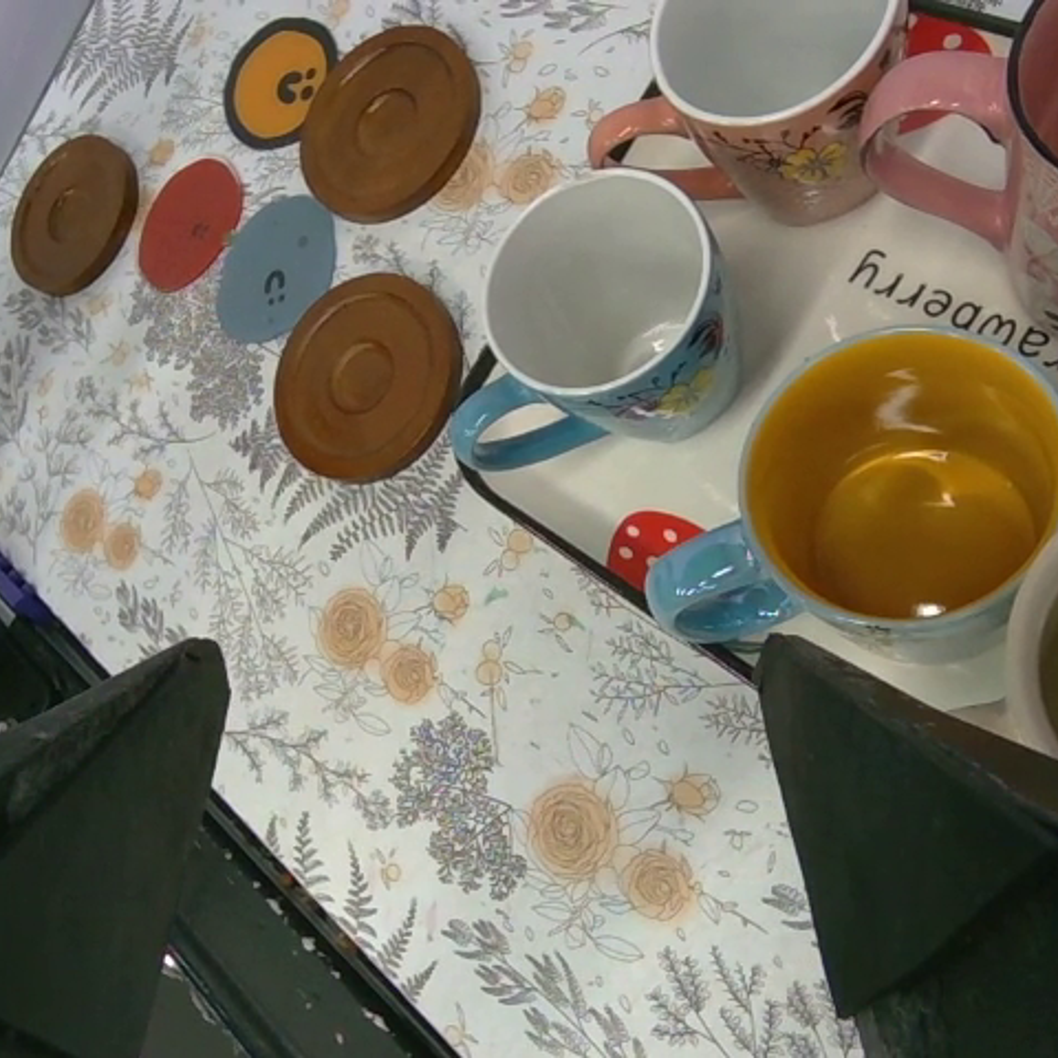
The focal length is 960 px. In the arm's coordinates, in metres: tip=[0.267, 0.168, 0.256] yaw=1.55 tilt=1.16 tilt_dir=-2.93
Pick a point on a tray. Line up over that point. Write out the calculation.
Tray: pixel (880, 270)
Where the gripper would land: (800, 717)
Error right in the image ≈ 0.044 m
Error up in the image ≈ 0.176 m
Image right, in the arm's axes = (cos(yaw), sin(yaw)) = (cos(1.55), sin(1.55)) = (0.021, 1.000)
Image up, in the arm's axes = (-sin(yaw), cos(yaw)) = (-1.000, 0.021)
Move = error right · image right + error up · image up = 0.044 · (0.021, 1.000) + 0.176 · (-1.000, 0.021) = (-0.175, 0.048) m
Goal = tip + move = (0.267, 0.168) + (-0.175, 0.048) = (0.092, 0.216) m
Distance to move = √((-0.175)² + 0.048²) = 0.181 m
Lined up before moving (within 0.02 m)? 0.181 ≥ 0.02, so no
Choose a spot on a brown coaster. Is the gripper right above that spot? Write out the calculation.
Brown coaster: pixel (366, 380)
Where the gripper would land: (800, 717)
Error right in the image ≈ -0.201 m
Error up in the image ≈ 0.174 m
Image right, in the arm's axes = (cos(yaw), sin(yaw)) = (cos(1.55), sin(1.55)) = (0.021, 1.000)
Image up, in the arm's axes = (-sin(yaw), cos(yaw)) = (-1.000, 0.021)
Move = error right · image right + error up · image up = -0.201 · (0.021, 1.000) + 0.174 · (-1.000, 0.021) = (-0.178, -0.197) m
Goal = tip + move = (0.267, 0.168) + (-0.178, -0.197) = (0.089, -0.029) m
Distance to move = √((-0.178)² + (-0.197)²) = 0.266 m
Lined up (within 0.02 m)? 0.266 ≥ 0.02, so no
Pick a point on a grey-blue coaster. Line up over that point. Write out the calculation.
Grey-blue coaster: pixel (283, 252)
Where the gripper would land: (800, 717)
Error right in the image ≈ -0.265 m
Error up in the image ≈ 0.265 m
Image right, in the arm's axes = (cos(yaw), sin(yaw)) = (cos(1.55), sin(1.55)) = (0.021, 1.000)
Image up, in the arm's axes = (-sin(yaw), cos(yaw)) = (-1.000, 0.021)
Move = error right · image right + error up · image up = -0.265 · (0.021, 1.000) + 0.265 · (-1.000, 0.021) = (-0.271, -0.259) m
Goal = tip + move = (0.267, 0.168) + (-0.271, -0.259) = (-0.004, -0.091) m
Distance to move = √((-0.271)² + (-0.259)²) = 0.375 m
Lined up before moving (within 0.02 m)? 0.375 ≥ 0.02, so no
